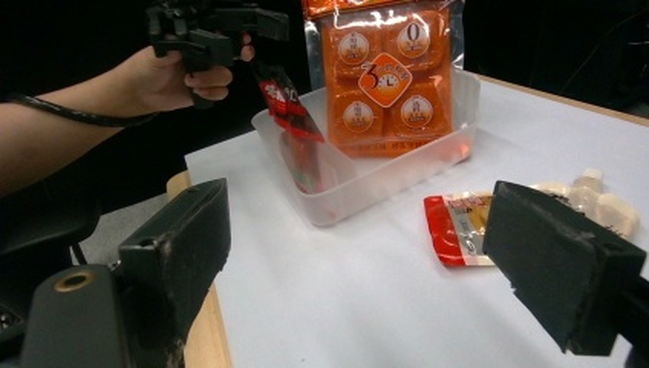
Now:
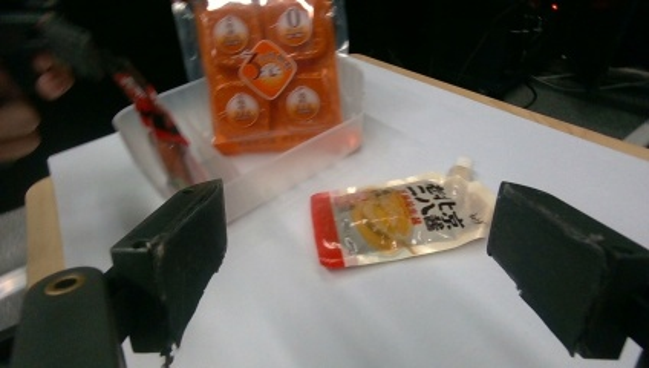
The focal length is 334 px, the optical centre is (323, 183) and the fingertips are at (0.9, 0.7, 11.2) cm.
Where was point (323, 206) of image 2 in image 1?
[438, 208]
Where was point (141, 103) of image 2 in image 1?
[279, 106]
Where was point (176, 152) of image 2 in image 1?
[307, 151]
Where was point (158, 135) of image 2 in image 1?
[293, 135]
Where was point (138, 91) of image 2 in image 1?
[279, 95]
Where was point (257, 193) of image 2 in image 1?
[371, 194]
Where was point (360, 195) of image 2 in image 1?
[476, 200]
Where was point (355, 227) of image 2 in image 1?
[474, 229]
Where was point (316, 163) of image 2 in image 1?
[426, 169]
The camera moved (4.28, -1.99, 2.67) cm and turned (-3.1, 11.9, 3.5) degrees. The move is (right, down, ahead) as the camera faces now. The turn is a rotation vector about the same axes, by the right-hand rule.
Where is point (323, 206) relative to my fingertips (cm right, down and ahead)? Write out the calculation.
In image 1: (438, 208)
Lens distortion: small
Corrected for the turn = (438, 208) rotated by (3.1, -11.9, -3.5) degrees = (365, 184)
Disparity in x = 365 - 323 = 42 px
Pixels from centre = 365 - 323 = 42 px
Depth = (focal length * move right - pixels from centre * move ahead) / disparity = (334 * 4.28 - 42 * 2.67) / 42 = (1429.52 - 112.14) / 42 = 1317.38 / 42 = 31.4 cm
Right of the camera = (x - centre x) * depth / focal length = (323 - 323) * 31.4 / 334 = 0.0 cm
Down from the camera = (y - centre y) * depth / focal length = (206 - 183) * 31.4 / 334 = 2.2 cm
From the fingertips = (right, down, depth) - fingertips = (0.0, 2.2, 31.4) - (0.9, 0.7, 11.2) = (-0.9, 1.5, 20.2) cm
Between the fingers? no
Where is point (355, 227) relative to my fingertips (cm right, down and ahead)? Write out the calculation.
In image 1: (474, 229)
Lens distortion: small
Corrected for the turn = (474, 229) rotated by (3.1, -11.9, -3.5) degrees = (398, 202)
Disparity in x = 398 - 355 = 43 px
Pixels from centre = 398 - 323 = 75 px
Depth = (focal length * move right - pixels from centre * move ahead) / disparity = (334 * 4.28 - 75 * 2.67) / 43 = (1429.52 - 200.25) / 43 = 1229.27 / 43 = 28.6 cm
Right of the camera = (x - centre x) * depth / focal length = (355 - 323) * 28.6 / 334 = 2.7 cm
Down from the camera = (y - centre y) * depth / focal length = (227 - 183) * 28.6 / 334 = 3.8 cm
From the fingertips = (right, down, depth) - fingertips = (2.7, 3.8, 28.6) - (0.9, 0.7, 11.2) = (1.8, 3.1, 17.4) cm
Between the fingers? no
